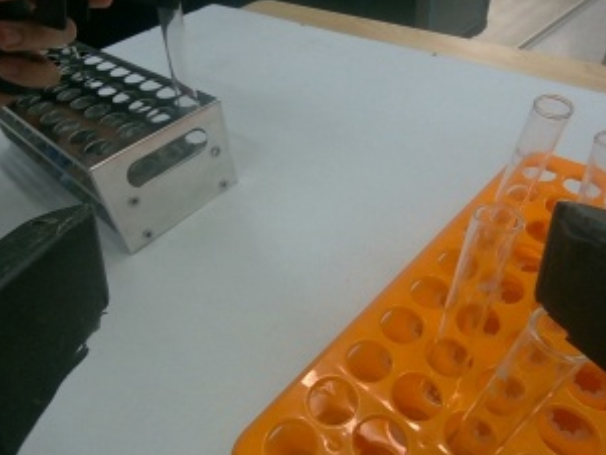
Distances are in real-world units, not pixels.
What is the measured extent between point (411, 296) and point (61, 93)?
304mm

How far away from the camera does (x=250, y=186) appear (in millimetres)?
346

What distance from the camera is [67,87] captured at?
1.111 feet

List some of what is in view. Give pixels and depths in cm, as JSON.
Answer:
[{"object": "tube", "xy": [176, 49], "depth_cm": 28.0}]

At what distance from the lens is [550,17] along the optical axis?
7.121 feet

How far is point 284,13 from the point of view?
682mm

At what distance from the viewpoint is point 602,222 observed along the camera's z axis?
0.247 feet

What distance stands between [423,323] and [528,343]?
0.079 metres

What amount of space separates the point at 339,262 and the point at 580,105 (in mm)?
274

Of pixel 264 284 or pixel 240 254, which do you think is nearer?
pixel 264 284

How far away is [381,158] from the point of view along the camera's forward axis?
0.357m

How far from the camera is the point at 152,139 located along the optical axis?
0.276 metres

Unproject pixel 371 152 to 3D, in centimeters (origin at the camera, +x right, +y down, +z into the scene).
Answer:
(5.6, -6.3, 36.4)

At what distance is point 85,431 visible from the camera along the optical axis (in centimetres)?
21.5

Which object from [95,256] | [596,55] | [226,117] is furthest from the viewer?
[596,55]

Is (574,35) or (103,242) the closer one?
(103,242)

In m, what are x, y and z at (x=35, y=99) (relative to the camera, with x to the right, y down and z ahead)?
(-0.207, -0.099, 0.329)

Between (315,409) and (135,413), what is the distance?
107mm
